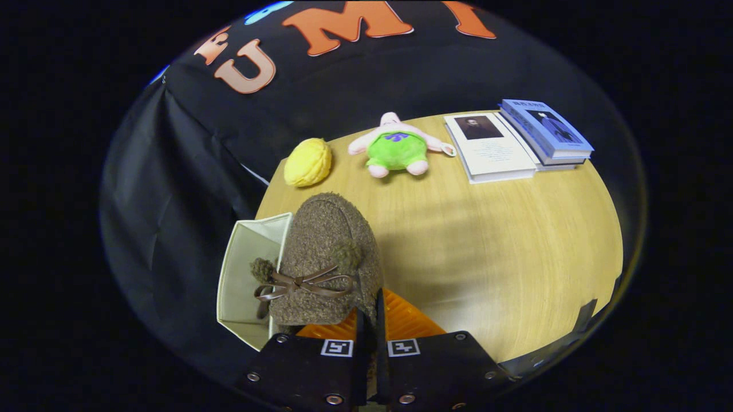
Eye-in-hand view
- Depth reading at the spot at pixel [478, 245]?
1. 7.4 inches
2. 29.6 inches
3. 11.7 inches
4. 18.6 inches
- 3
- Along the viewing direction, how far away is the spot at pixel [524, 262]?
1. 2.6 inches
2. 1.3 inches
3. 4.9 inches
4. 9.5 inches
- 4
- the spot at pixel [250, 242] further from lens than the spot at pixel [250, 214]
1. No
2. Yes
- 1
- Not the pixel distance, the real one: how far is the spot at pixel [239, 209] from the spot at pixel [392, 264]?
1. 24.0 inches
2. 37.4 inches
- 2
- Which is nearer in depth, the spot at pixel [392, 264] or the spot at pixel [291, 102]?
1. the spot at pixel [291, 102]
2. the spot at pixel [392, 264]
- 2
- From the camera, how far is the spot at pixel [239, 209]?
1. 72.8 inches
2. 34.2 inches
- 2
